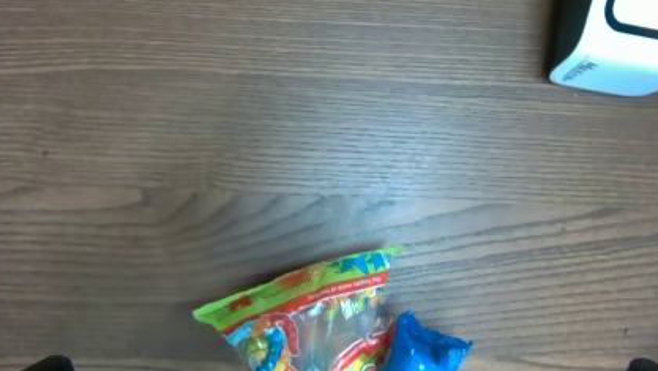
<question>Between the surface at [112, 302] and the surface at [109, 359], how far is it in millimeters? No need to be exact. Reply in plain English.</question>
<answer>Best guess: 41 millimetres.</answer>
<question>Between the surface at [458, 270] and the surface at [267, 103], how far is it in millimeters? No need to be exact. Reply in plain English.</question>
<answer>Best guess: 195 millimetres.</answer>
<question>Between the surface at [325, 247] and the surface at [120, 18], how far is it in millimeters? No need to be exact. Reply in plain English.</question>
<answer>Best guess: 228 millimetres.</answer>
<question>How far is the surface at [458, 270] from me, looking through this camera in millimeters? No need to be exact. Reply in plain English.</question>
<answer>Roughly 394 millimetres.</answer>
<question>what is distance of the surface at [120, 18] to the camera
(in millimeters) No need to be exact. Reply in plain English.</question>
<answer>About 387 millimetres from the camera.</answer>
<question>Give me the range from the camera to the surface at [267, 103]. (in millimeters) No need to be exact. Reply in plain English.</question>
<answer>391 millimetres or so.</answer>
